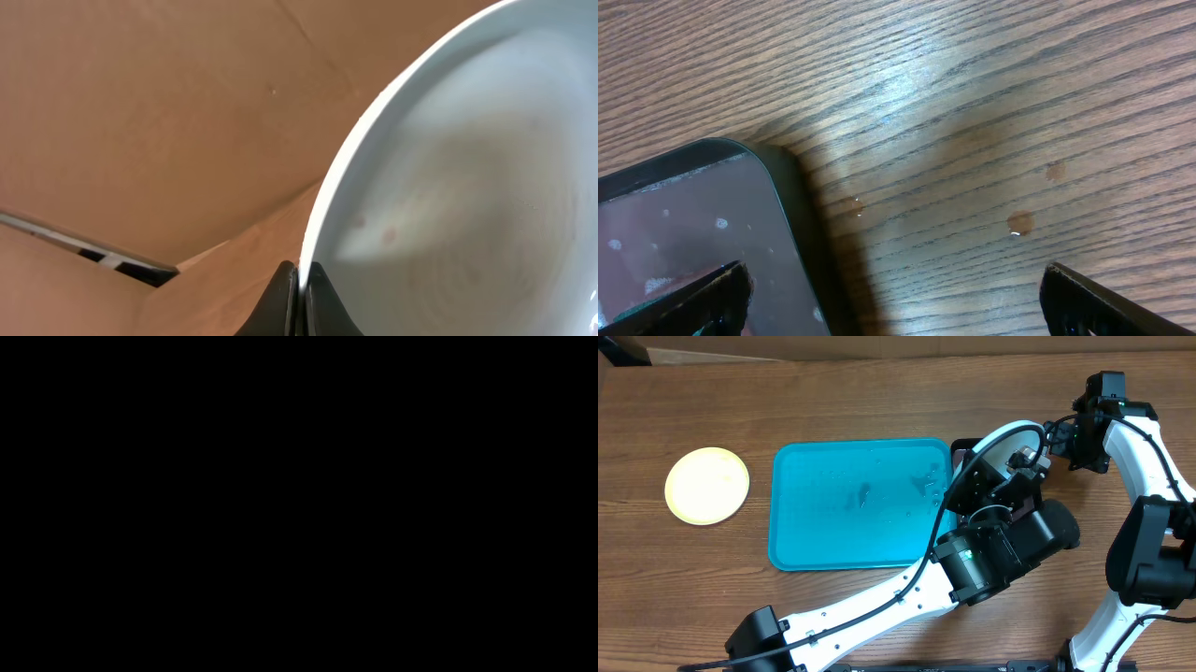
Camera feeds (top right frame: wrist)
Does the end effector have to travel left to line up with the glossy black tray at 682,224?
=> Yes.
